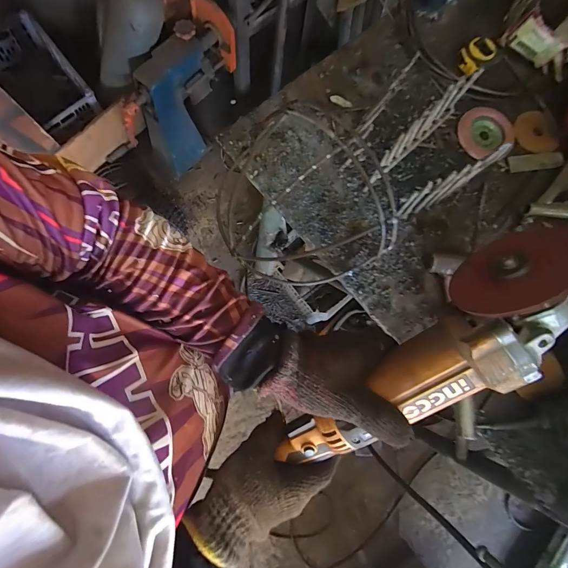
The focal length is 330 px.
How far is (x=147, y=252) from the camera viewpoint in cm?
27.2

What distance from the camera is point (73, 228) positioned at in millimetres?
234

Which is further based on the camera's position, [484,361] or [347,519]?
[347,519]

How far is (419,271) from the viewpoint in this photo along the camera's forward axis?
482mm

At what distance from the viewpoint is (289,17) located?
1299 mm

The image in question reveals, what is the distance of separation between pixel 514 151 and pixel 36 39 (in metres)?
1.628

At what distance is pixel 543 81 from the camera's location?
557 millimetres

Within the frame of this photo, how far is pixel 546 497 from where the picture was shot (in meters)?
0.408

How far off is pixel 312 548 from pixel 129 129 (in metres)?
1.696

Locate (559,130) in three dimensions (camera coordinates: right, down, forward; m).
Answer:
(0.429, -0.240, 0.531)

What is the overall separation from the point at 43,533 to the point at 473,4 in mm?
868

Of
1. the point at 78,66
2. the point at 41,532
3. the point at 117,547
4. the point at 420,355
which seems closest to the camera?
the point at 41,532

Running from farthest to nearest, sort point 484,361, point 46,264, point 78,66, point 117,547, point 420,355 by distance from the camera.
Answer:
1. point 78,66
2. point 420,355
3. point 484,361
4. point 46,264
5. point 117,547

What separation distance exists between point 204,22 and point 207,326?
122.5 centimetres

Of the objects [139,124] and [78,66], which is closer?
[139,124]

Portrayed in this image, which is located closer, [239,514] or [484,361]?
[484,361]

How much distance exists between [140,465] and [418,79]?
0.642m

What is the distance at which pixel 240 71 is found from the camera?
4.230ft

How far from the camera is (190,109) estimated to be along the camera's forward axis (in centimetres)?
140.4

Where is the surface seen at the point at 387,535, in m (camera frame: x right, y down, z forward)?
(0.394, 0.962, 1.251)

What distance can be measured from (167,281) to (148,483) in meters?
0.149

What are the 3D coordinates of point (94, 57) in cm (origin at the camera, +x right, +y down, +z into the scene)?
(-81.7, -98.0, 138.1)

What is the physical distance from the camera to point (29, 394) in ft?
0.451
